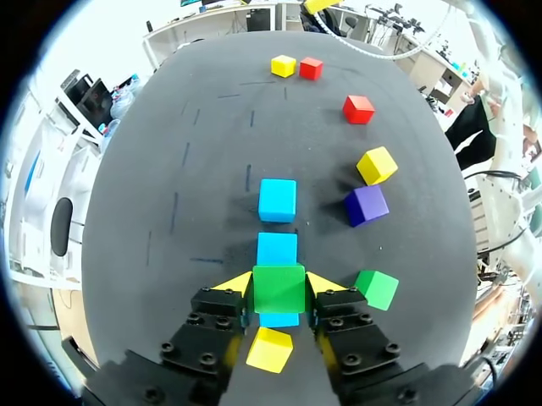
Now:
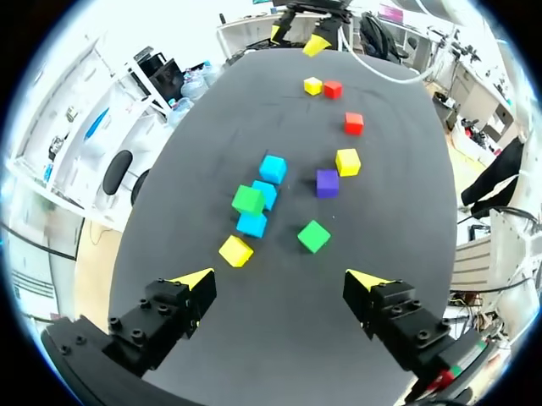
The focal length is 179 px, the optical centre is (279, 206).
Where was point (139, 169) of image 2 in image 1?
[82, 215]
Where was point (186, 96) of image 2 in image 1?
[116, 117]
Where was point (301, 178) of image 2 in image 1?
[321, 203]
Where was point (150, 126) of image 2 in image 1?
[84, 161]
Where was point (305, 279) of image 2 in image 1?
hidden
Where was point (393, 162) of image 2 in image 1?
[410, 154]
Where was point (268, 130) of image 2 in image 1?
[240, 134]
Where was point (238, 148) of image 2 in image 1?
[199, 172]
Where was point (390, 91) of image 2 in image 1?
[368, 68]
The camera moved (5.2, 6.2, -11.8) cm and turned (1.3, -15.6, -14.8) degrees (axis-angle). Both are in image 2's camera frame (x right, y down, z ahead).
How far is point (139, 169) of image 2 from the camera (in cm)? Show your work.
Same point in image 1: (82, 215)
Lens distortion: too large to triangulate
Depth by eye ≈ 124.0 cm
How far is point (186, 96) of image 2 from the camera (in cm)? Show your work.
Same point in image 1: (116, 117)
Lens distortion: too large to triangulate
Depth by eye ≈ 129.2 cm
